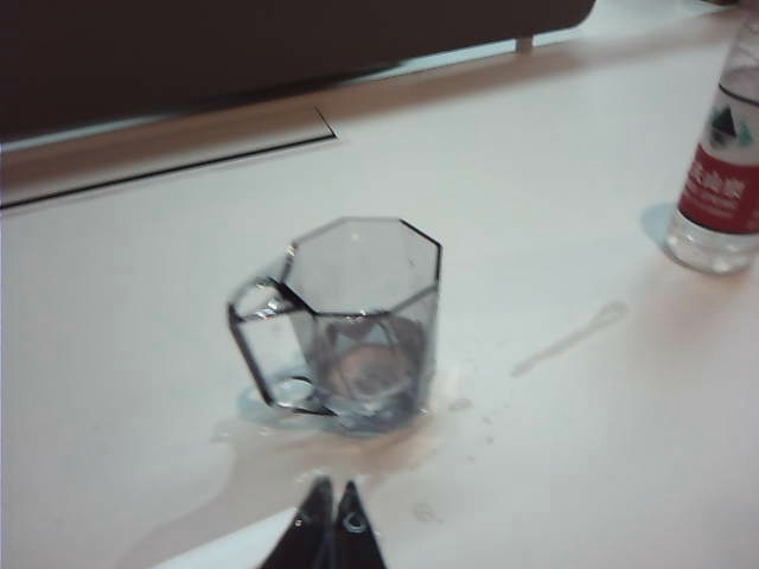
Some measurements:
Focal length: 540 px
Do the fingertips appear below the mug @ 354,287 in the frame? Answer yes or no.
yes
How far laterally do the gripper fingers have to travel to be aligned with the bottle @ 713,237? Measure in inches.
right 9.0 in
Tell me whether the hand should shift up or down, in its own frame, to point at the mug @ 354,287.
down
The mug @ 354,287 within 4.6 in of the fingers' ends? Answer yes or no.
no
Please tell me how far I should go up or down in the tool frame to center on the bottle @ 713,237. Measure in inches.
down 2.9 in
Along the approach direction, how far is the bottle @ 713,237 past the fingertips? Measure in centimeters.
28.1 cm
